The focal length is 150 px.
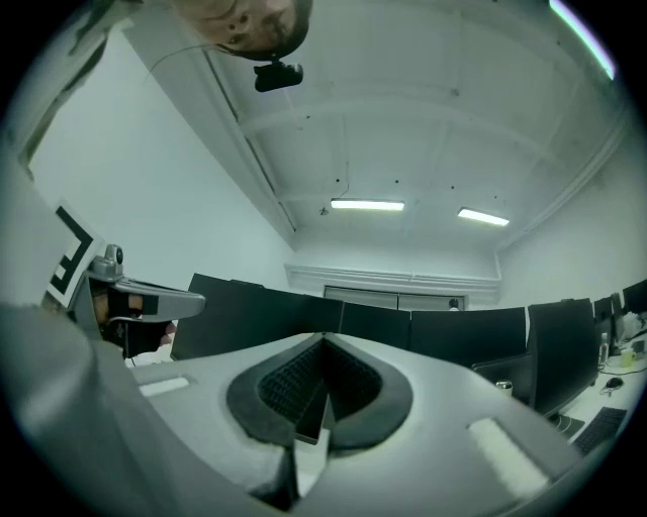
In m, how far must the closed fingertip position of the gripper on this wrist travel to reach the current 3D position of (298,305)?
0.237

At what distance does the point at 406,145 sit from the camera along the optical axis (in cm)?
182.4

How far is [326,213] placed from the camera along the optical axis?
9.485 feet

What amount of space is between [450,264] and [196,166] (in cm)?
478.2

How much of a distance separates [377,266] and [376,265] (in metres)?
0.033

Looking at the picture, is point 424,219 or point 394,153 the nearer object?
point 394,153

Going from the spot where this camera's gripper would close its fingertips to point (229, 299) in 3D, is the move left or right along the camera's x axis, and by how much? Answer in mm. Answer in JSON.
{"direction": "left", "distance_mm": 249}

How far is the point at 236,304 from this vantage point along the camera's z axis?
14.41 inches

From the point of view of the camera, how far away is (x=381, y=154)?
6.822ft

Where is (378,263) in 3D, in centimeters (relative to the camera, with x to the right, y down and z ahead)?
(128.0, 11.4, 340.8)

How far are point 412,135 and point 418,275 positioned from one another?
8.289ft

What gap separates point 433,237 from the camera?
3285 millimetres

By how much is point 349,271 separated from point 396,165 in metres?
2.222

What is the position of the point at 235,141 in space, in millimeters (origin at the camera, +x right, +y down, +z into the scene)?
(-1375, -1823, 1857)

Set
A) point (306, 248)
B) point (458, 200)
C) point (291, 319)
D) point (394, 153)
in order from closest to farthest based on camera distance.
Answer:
1. point (291, 319)
2. point (394, 153)
3. point (458, 200)
4. point (306, 248)

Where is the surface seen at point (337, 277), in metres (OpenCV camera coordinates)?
(0.327, 0.443, 3.515)

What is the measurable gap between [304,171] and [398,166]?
1.676 m

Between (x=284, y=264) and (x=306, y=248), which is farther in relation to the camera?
(x=306, y=248)

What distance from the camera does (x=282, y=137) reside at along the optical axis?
2.057 meters

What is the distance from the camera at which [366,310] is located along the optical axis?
0.728 meters

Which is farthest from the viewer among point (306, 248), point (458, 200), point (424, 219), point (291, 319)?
point (306, 248)

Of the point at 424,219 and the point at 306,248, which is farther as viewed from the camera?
the point at 306,248

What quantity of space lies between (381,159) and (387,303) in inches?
120.38

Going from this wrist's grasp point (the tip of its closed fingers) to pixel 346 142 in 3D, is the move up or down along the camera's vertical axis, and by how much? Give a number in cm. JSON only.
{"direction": "up", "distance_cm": 183.1}

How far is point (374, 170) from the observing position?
2.367 meters

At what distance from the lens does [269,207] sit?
3026 mm

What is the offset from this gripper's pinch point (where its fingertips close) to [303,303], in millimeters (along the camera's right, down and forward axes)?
(-36, 49, 226)
